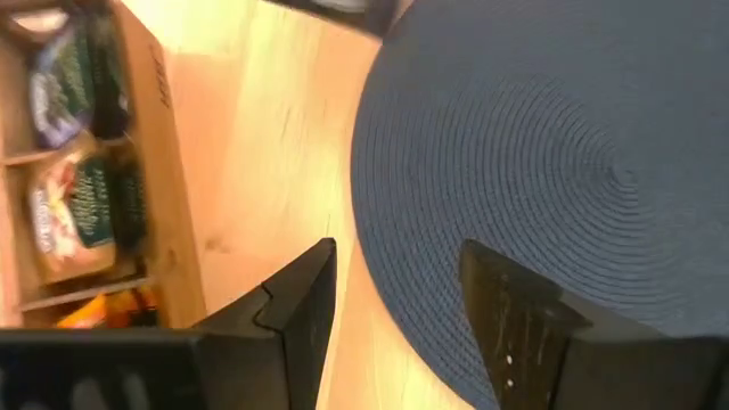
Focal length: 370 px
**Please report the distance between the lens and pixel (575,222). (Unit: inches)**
about 10 in

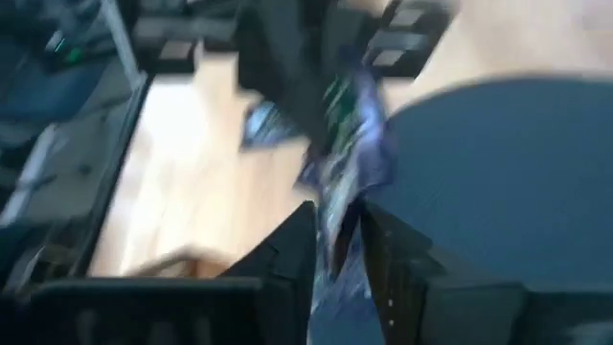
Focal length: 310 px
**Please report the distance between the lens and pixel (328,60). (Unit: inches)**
about 6 in

